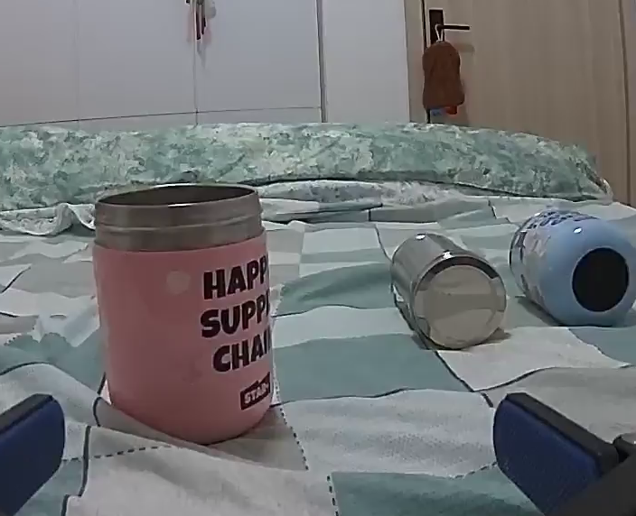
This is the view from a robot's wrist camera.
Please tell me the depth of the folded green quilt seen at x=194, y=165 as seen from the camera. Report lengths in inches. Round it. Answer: 45in
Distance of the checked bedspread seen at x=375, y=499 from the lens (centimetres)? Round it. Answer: 23cm
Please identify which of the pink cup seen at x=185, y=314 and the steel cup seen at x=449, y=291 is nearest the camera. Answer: the pink cup
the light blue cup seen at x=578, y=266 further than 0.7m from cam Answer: no
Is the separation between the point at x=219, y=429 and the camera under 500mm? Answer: yes
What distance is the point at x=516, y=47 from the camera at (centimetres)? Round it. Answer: 232cm
